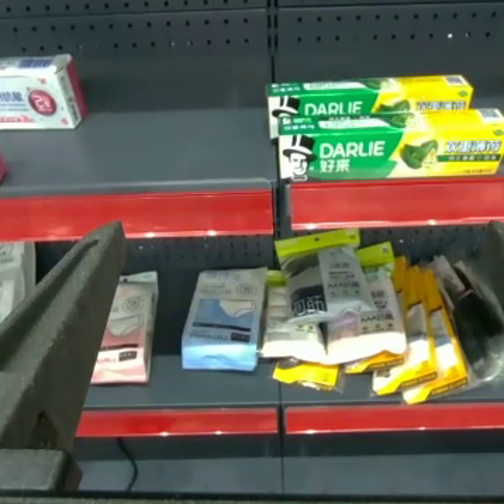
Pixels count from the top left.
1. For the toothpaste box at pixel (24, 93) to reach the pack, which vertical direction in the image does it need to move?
Down
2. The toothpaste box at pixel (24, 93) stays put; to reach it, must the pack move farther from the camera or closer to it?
Closer
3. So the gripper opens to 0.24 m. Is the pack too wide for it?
Nope
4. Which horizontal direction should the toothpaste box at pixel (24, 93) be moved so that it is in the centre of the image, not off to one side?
Right
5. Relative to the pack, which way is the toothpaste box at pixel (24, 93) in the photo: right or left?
Left
